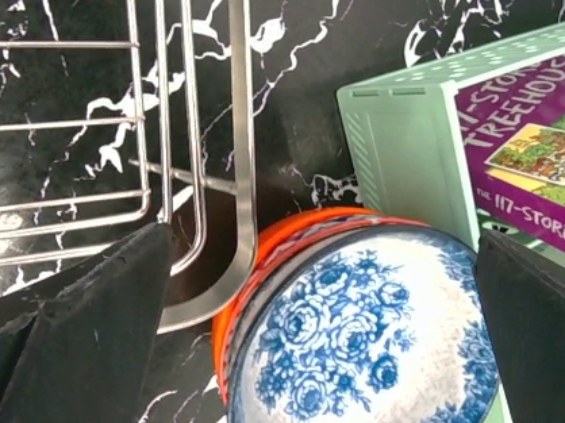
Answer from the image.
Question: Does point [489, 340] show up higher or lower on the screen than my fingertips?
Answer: In the camera image, point [489, 340] appears lower than the fingertips.

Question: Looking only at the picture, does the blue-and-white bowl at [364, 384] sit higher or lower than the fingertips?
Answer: The blue-and-white bowl at [364, 384] is lower in the picture.

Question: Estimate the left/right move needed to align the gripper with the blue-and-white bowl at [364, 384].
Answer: The left-right offset of the blue-and-white bowl at [364, 384] with respect to the end effector is 20 mm to the right.

